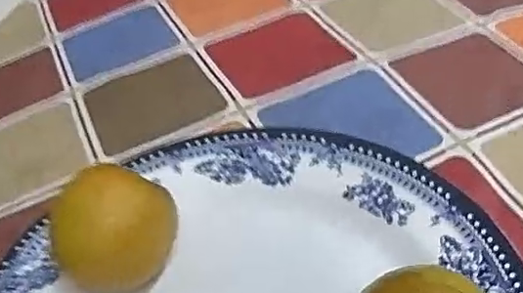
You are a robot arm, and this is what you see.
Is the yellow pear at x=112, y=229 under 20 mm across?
No
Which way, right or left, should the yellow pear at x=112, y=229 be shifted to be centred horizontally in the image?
right
